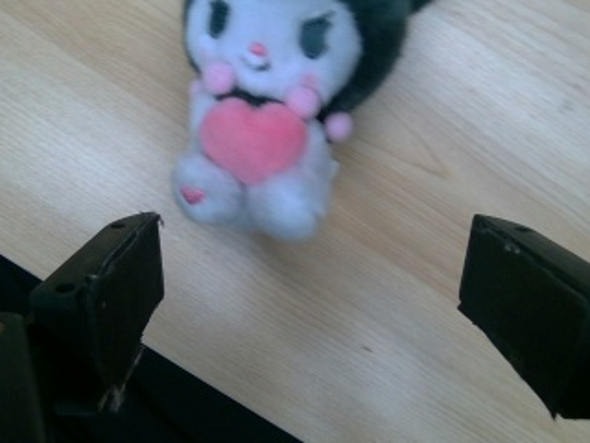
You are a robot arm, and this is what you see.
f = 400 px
Do you think the surface at (389, 65) or the surface at (421, 120) is closer to the camera? The surface at (389, 65)
Estimate the distance that separates the surface at (137, 268) and the surface at (389, 65). 9.5 cm
What is the Euclidean distance between the surface at (229, 218) and the surface at (421, 120)? 9.0 cm
Say whether the surface at (48, 237) is located less than 10 cm from the camera that shot this. No
Please determine how far apart the surface at (48, 237) and the surface at (493, 185) are. 19.0 cm
